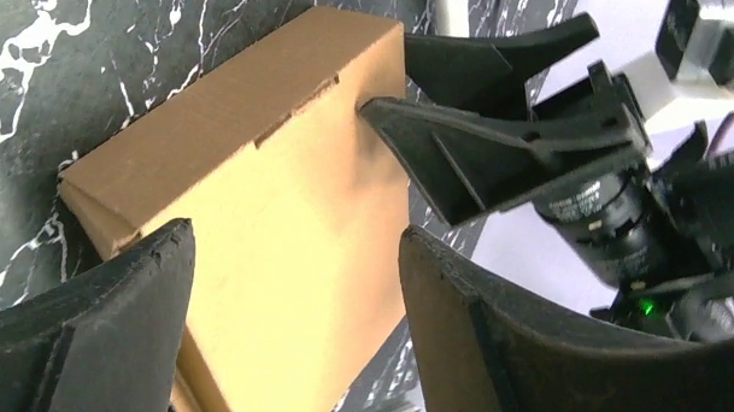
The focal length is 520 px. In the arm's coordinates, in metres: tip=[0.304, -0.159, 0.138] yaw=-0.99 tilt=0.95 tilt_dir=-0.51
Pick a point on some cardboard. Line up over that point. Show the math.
Cardboard: pixel (253, 159)
Where the gripper would land: (67, 125)
Error right in the image: about 0.046 m
Error up in the image: about -0.015 m
Image right, in the arm's axes = (cos(yaw), sin(yaw)) = (cos(-0.99), sin(-0.99)) = (0.549, -0.836)
Image up, in the arm's axes = (-sin(yaw), cos(yaw)) = (0.836, 0.549)
Move = error right * image right + error up * image up = 0.046 * (0.549, -0.836) + (-0.015) * (0.836, 0.549) = (0.013, -0.047) m
Target = tip + move = (0.304, -0.159) + (0.013, -0.047) = (0.317, -0.206) m
Distance to move = sqrt(0.013^2 + (-0.047)^2) = 0.049 m
Already lined up (within 0.02 m)? 0.049 >= 0.02, so no
